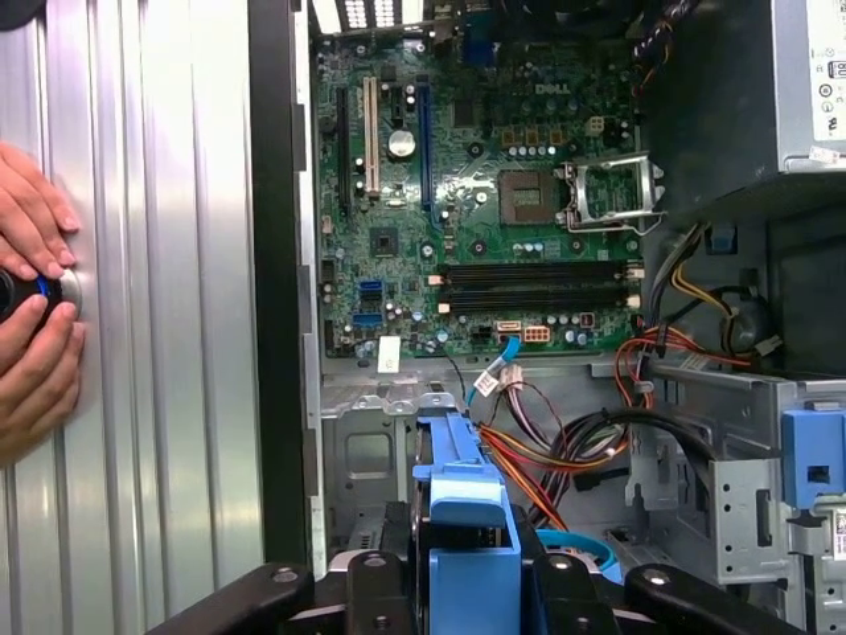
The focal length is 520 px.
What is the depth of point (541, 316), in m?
0.401
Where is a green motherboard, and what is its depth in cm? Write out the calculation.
Location: (451, 254)
Opposite edges: (476, 64), (481, 354)
Apparent span = √((481 - 476)² + (354 - 64)²) = 290 px
Actual span ≈ 22.4 cm
Distance from the camera = focal length × actual span / apparent span = 520 × 22.4 / 290 = 40.2 cm
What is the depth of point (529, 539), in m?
0.126
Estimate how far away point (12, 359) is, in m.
0.363
